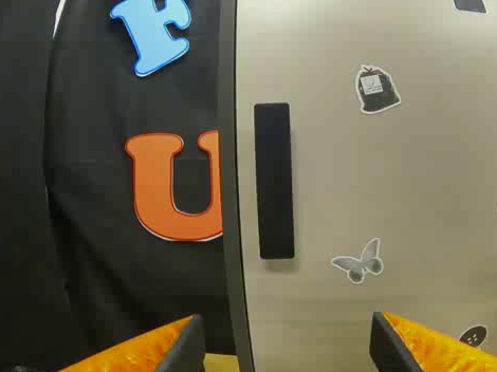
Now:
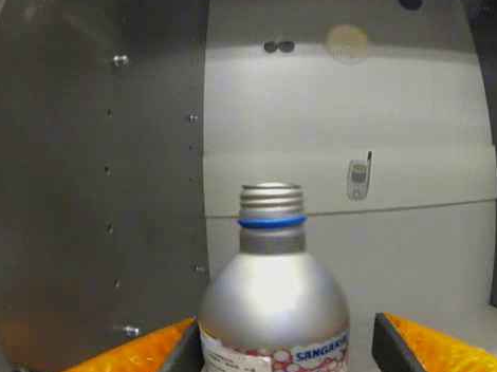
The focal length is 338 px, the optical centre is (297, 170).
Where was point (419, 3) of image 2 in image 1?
hidden
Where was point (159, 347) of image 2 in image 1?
on the gripper
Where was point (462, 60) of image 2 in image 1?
hidden
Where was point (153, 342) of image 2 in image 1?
on the gripper
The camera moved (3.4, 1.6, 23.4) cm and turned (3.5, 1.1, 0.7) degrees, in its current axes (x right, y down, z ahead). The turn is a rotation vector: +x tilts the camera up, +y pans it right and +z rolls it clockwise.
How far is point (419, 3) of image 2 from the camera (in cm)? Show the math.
Same point in image 1: hidden, so can't triangulate
Depth ≈ 37.9 cm
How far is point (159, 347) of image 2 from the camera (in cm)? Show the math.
Same point in image 1: it moves with the camera, so can't triangulate
Depth ≈ 11.3 cm
